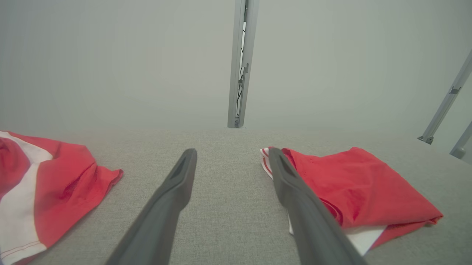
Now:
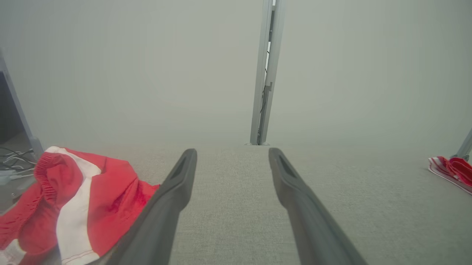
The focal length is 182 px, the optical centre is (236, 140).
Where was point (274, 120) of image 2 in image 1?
[251, 104]
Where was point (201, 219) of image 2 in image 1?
hidden
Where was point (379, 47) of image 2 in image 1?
[354, 29]
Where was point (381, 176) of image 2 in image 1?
hidden
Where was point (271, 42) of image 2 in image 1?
[246, 22]
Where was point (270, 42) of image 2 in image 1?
[245, 22]
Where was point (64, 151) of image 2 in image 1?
[6, 135]
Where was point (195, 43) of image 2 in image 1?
[164, 19]
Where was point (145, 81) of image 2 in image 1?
[110, 61]
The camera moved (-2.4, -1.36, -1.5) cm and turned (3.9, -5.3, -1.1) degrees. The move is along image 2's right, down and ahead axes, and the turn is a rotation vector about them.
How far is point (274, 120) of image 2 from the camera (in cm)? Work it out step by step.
In image 1: (251, 104)
Lens distortion: small
Corrected for the turn = (251, 104) rotated by (-3.9, 5.3, 1.1) degrees = (268, 117)
Shift in x = 268 − 274 = -6 px, too small to triangulate
Depth ≈ 75.9 cm
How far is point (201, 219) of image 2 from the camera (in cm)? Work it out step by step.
In image 1: hidden, so can't triangulate
Depth ≈ 25.0 cm
